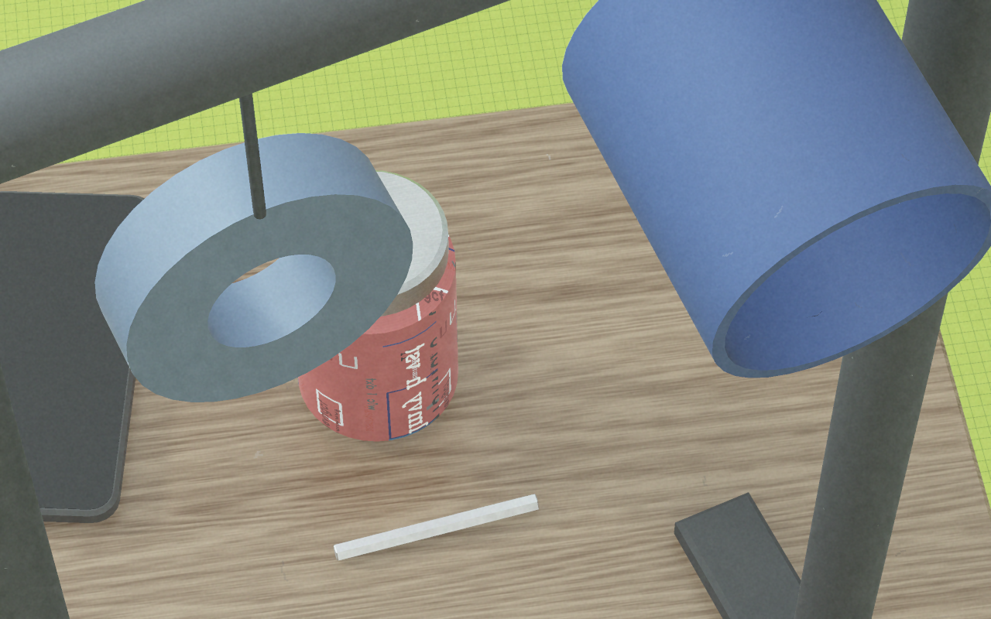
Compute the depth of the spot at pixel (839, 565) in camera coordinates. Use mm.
Estimated at 890 mm.
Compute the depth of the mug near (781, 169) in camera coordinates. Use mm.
Estimated at 587 mm.
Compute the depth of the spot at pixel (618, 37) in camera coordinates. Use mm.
Estimated at 614 mm.
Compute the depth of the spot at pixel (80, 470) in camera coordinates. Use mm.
Estimated at 1041 mm.
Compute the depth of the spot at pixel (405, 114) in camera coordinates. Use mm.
Estimated at 2058 mm.
